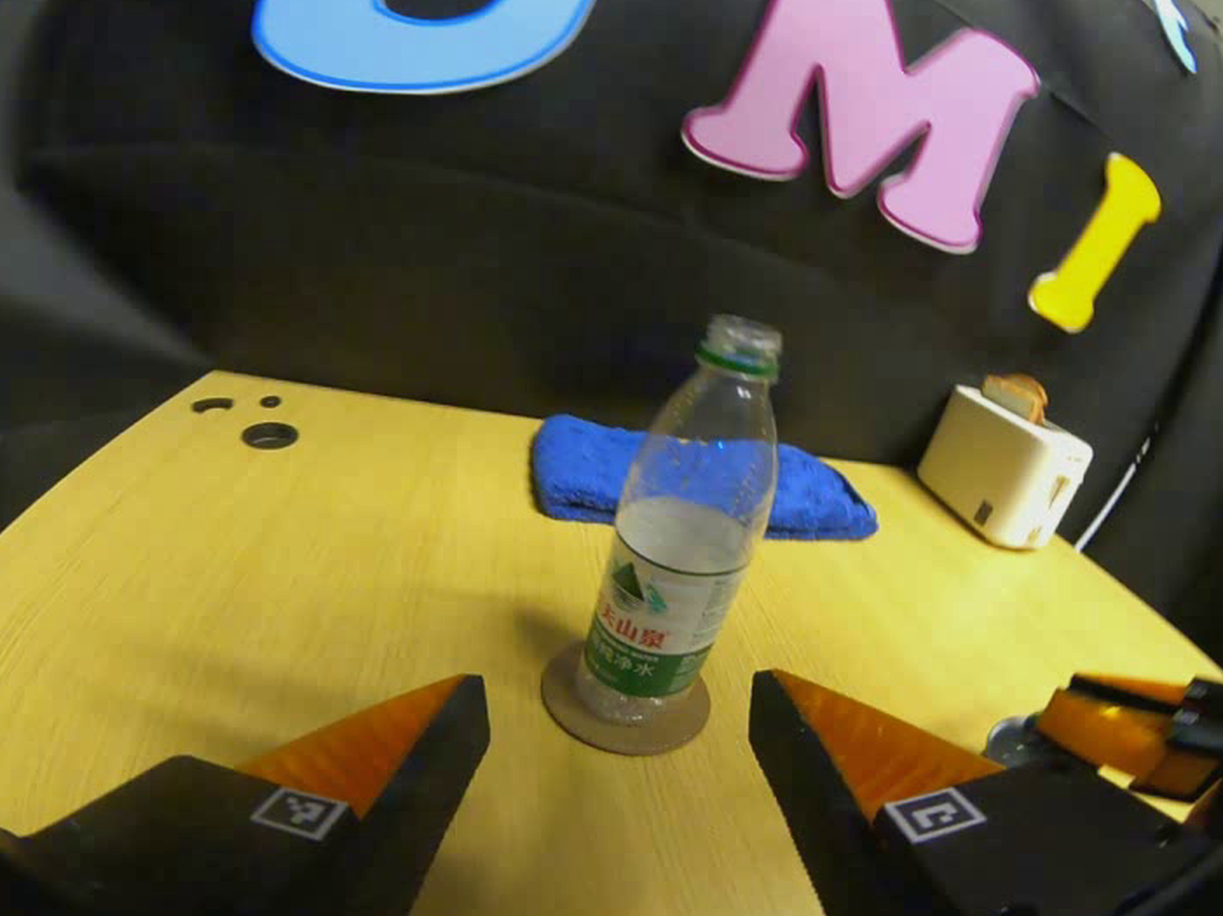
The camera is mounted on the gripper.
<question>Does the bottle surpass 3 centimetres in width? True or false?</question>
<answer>True</answer>
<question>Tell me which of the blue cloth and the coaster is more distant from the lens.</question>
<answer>The blue cloth</answer>
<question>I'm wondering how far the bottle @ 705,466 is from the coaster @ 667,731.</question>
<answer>17.0 centimetres</answer>
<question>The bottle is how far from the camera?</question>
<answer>21.0 centimetres</answer>
